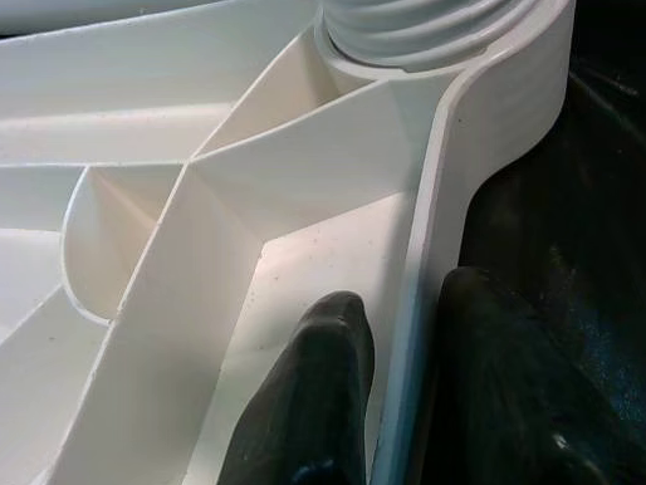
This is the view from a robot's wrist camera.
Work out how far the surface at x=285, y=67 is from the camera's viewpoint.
Roughly 15.2cm
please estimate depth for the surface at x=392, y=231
Roughly 13.2cm
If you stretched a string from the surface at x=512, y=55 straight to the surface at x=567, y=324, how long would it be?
Roughly 5.9cm
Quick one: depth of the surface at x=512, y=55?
Roughly 10.4cm
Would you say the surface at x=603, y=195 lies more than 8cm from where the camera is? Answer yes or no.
Yes
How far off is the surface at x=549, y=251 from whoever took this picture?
Roughly 12.0cm
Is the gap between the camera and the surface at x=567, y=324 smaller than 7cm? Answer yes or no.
No
